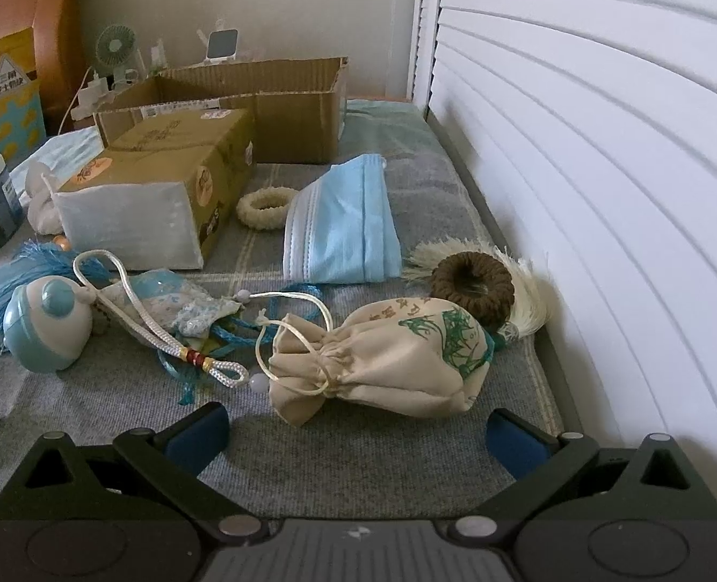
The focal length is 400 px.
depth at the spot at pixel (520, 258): 23.1 cm
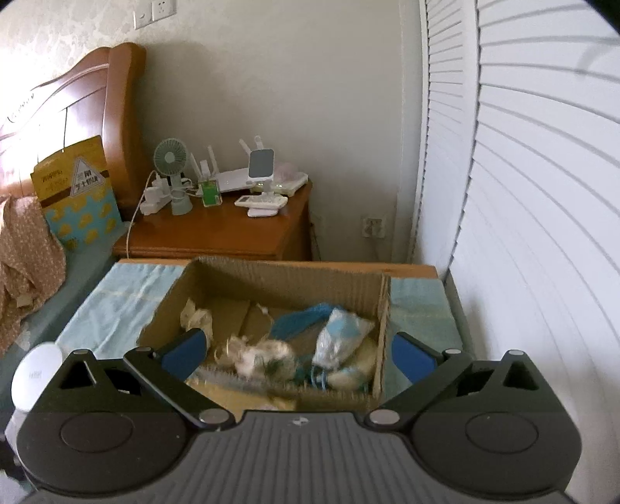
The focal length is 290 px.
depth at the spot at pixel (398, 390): 25.1 cm
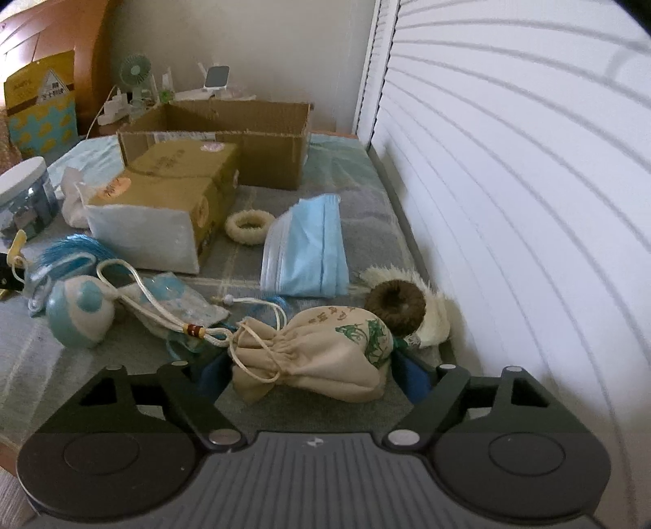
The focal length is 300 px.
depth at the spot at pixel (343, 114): 93.2 cm
